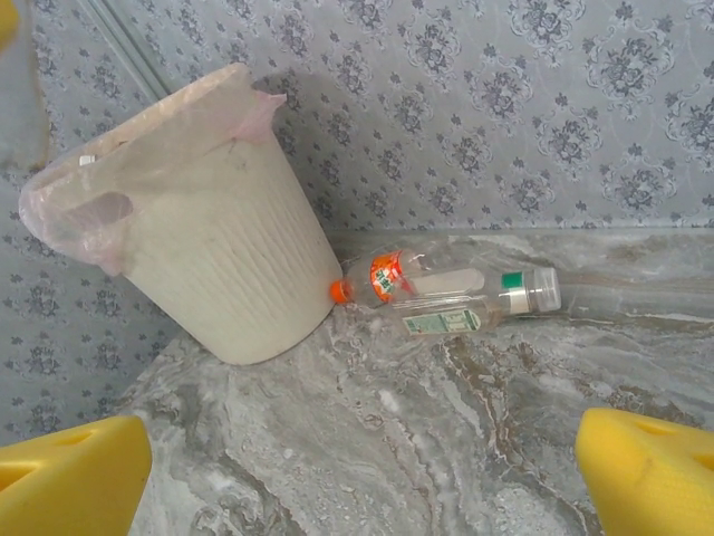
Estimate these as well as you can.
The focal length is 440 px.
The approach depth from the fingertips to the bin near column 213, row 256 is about 35.1cm.
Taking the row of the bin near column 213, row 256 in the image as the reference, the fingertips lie below it.
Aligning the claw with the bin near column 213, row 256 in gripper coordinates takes 15.2cm left and 11.2cm down.
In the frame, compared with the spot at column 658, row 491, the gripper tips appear higher.
